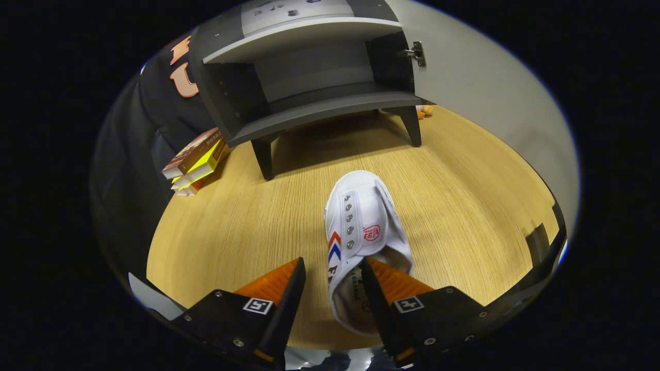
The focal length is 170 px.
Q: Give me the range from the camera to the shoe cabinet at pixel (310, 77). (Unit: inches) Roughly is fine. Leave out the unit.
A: 15
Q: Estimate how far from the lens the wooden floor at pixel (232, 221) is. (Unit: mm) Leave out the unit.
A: 273
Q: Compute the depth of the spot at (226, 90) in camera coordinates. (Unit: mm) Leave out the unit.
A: 203
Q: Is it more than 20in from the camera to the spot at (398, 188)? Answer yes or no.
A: no
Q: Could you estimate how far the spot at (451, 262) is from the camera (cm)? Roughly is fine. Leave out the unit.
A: 15
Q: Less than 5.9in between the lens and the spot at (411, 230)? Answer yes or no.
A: no
